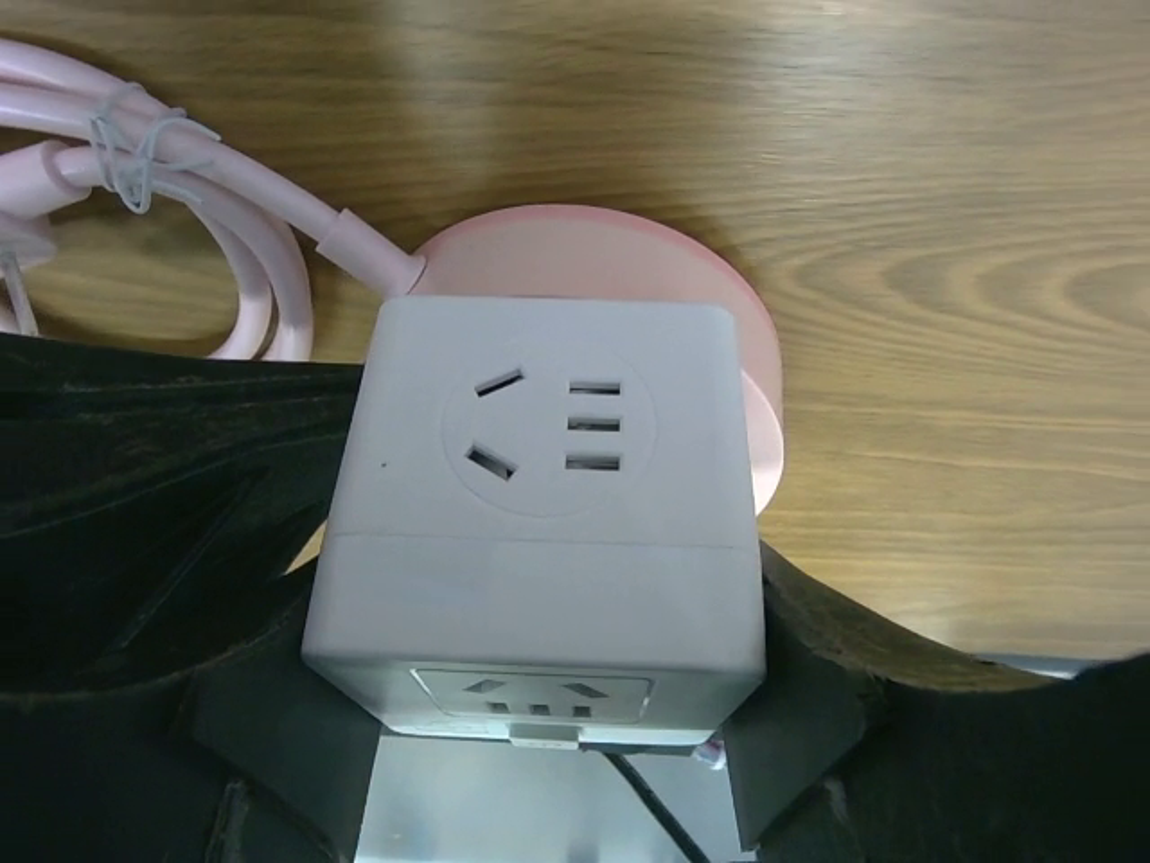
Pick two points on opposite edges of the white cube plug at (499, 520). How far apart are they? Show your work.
Physical span ≈ 5.9 cm
Opposite edges: (330, 517), (756, 526)
Span in pixels = sqrt((756 - 330)^2 + (526 - 517)^2) = 426 px
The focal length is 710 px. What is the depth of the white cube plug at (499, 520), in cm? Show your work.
Depth = focal length * physical span / span in pixels = 710 * 5.9 / 426 = 9.8 cm
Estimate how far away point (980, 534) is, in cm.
24.2
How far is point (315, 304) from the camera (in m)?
0.179
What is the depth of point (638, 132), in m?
0.141
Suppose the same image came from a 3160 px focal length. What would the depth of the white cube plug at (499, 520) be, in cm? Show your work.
Depth = focal length * physical span / span in pixels = 3160 * 5.9 / 426 = 43.8 cm
